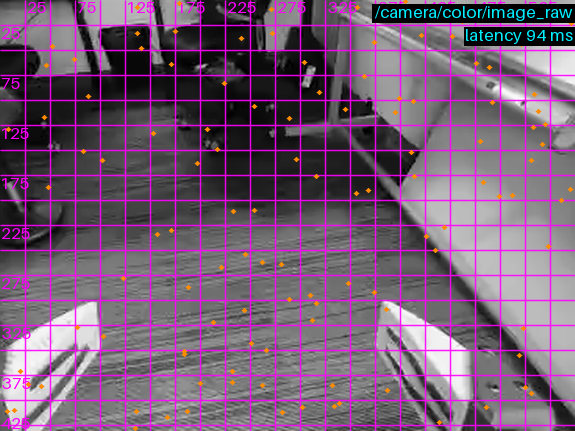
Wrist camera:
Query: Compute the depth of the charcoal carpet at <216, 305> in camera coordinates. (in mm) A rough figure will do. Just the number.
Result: 1249
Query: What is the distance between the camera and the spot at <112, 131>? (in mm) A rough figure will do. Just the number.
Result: 2194
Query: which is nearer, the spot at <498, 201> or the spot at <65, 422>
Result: spot at <65, 422>
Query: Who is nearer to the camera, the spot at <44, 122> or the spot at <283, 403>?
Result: spot at <283, 403>
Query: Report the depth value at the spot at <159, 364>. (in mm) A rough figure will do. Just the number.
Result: 1064
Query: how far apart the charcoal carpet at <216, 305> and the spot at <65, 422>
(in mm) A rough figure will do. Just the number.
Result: 553
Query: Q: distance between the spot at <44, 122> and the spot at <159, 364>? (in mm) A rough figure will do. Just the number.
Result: 1868
